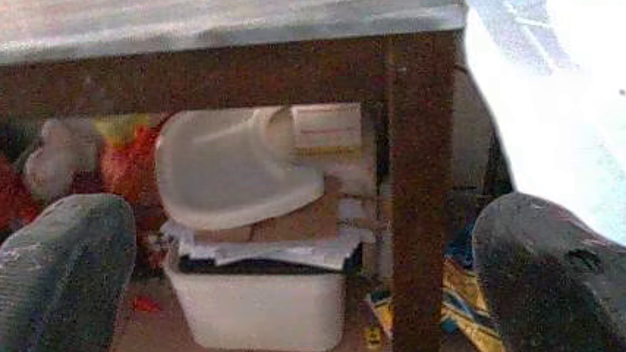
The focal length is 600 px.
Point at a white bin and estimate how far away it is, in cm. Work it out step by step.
Position in the image: (238, 311)
Opposite edges: (180, 299), (341, 318)
Apparent size = sqrt((341 - 180)**2 + (318 - 299)**2) = 162 px
Physical size ~ 29.8 cm
Distance from the camera = focal length * physical size / apparent size = 600 * 29.8 / 162 = 110.4 cm
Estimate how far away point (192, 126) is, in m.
1.31
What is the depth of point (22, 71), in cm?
63.0
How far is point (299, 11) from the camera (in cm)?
57.1
